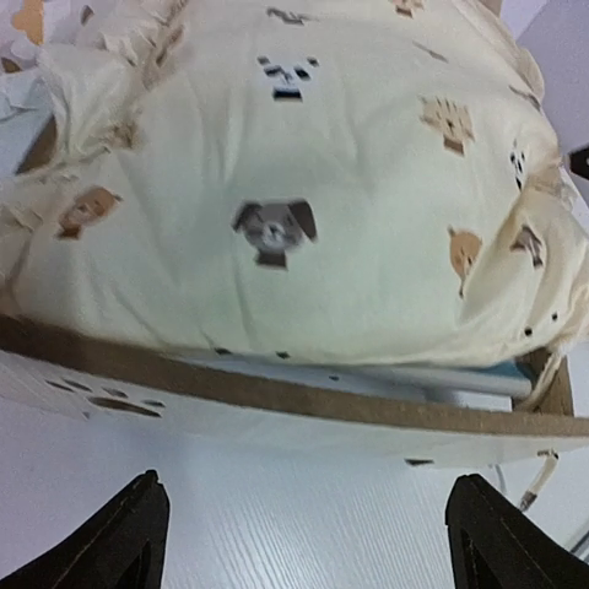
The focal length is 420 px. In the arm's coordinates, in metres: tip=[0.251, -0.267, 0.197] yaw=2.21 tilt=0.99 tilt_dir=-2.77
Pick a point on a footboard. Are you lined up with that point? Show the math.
Footboard: at (264, 398)
Spot straight below the gripper: (202, 492)
Error right in the image ≈ 0.000 m
Error up in the image ≈ 0.037 m
Image right, in the arm's axes = (cos(yaw), sin(yaw)) = (cos(2.21), sin(2.21)) = (-0.597, 0.803)
Image up, in the arm's axes = (-sin(yaw), cos(yaw)) = (-0.803, -0.597)
Move = error right × image right + error up × image up = 0.000 × (-0.597, 0.803) + 0.037 × (-0.803, -0.597) = (-0.030, -0.022) m
Goal = tip + move = (0.251, -0.267) + (-0.030, -0.022) = (0.221, -0.289) m
Length of the move = √((-0.030)² + (-0.022)²) = 0.037 m
Lined up (within 0.02 m)? 0.037 ≥ 0.02, so no
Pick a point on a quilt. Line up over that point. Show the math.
Quilt: at (301, 184)
Spot straight below the gripper: (202, 492)
Error right in the image ≈ 0.000 m
Error up in the image ≈ 0.109 m
Image right, in the arm's axes = (cos(yaw), sin(yaw)) = (cos(2.21), sin(2.21)) = (-0.597, 0.803)
Image up, in the arm's axes = (-sin(yaw), cos(yaw)) = (-0.803, -0.597)
Move = error right × image right + error up × image up = 0.000 × (-0.597, 0.803) + 0.109 × (-0.803, -0.597) = (-0.088, -0.065) m
Goal = tip + move = (0.251, -0.267) + (-0.088, -0.065) = (0.163, -0.332) m
Length of the move = √((-0.088)² + (-0.065)²) = 0.109 m
Lined up before the move (within 0.02 m)? 0.109 ≥ 0.02, so no
